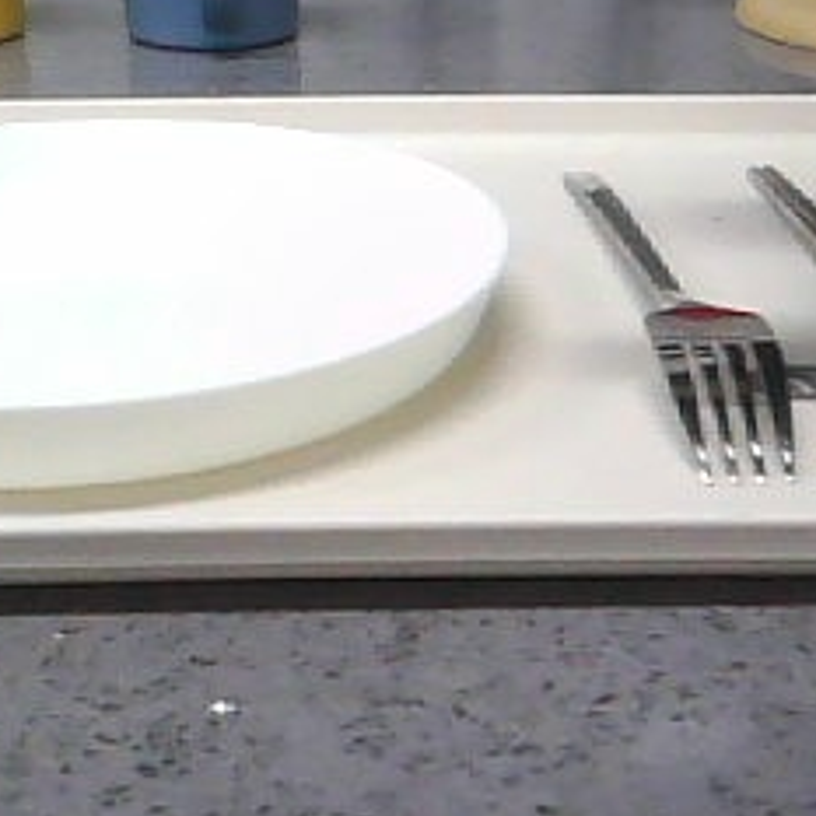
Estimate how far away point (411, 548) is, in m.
0.261
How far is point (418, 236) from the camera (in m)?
0.406
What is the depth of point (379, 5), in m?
0.775
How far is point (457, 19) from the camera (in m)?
0.836
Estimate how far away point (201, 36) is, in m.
0.631
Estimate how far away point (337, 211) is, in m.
0.427
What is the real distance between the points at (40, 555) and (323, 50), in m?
0.554
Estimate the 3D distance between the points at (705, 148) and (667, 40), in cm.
32.5
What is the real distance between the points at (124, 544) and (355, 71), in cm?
55.8
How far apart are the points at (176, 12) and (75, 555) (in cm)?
40.9
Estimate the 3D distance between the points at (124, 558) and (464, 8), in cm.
62.1
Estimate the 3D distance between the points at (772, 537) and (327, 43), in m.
0.559
